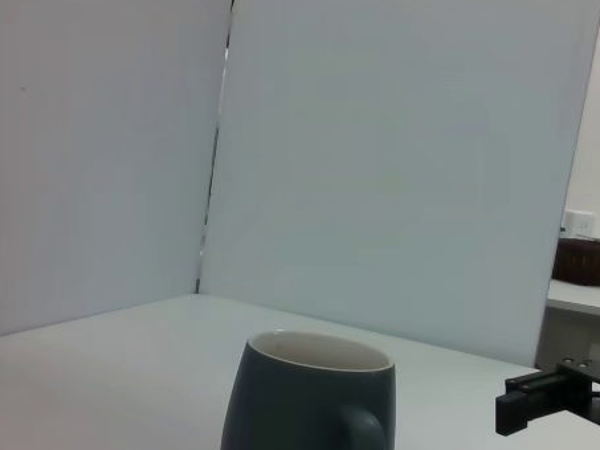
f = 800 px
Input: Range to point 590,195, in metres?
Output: about 2.087 m
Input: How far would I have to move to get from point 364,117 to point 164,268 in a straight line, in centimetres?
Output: about 28.0 cm
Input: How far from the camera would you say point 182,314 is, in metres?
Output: about 0.867 m
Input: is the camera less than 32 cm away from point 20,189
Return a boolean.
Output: false
